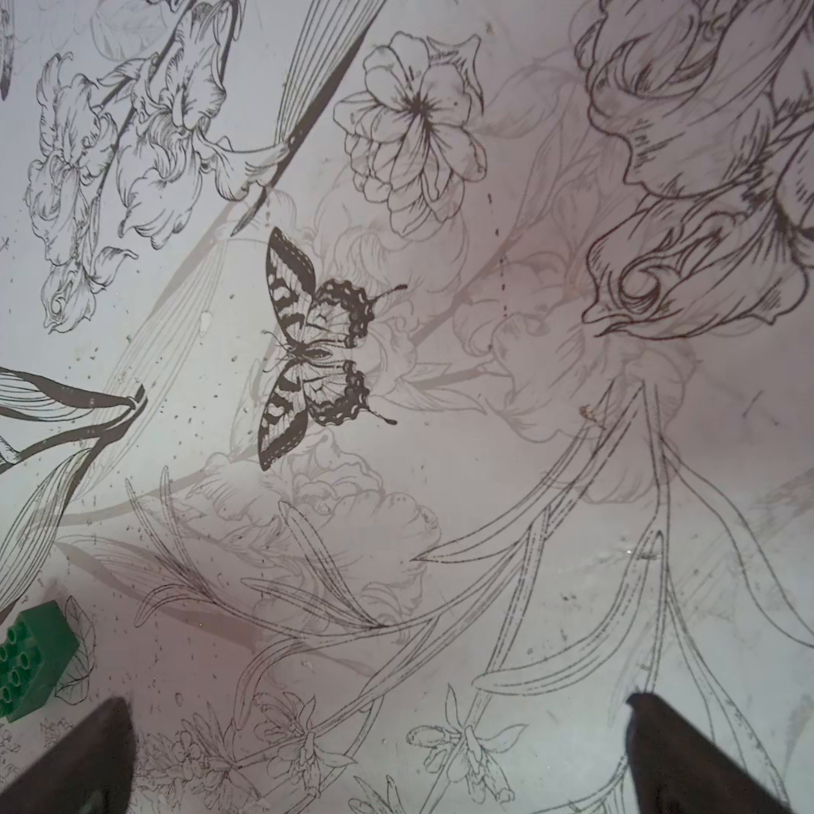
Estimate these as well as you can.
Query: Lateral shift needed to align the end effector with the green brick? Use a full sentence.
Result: The off-center distance of the green brick from the gripper centerline is 18.9 centimeters to the left.
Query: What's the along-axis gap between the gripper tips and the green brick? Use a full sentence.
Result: Along the gripper's pointing direction, the green brick lies ahead of the fingertips by 13.8 centimeters.
